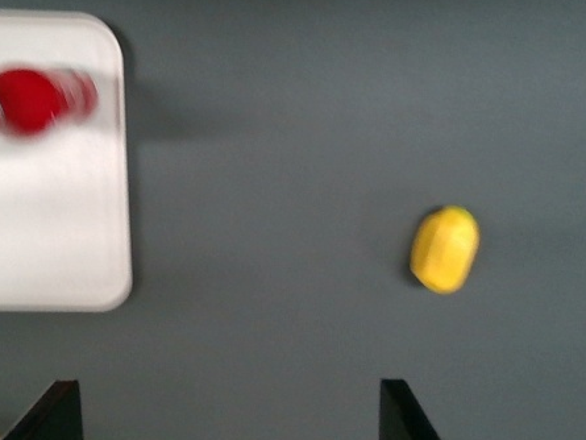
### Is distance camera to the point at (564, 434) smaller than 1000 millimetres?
yes

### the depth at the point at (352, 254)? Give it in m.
0.506 metres

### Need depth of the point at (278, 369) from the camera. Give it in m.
0.531 metres

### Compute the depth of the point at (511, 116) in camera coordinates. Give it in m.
0.490 metres

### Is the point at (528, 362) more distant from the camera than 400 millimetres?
yes

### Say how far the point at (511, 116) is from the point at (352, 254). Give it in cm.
19.8 centimetres

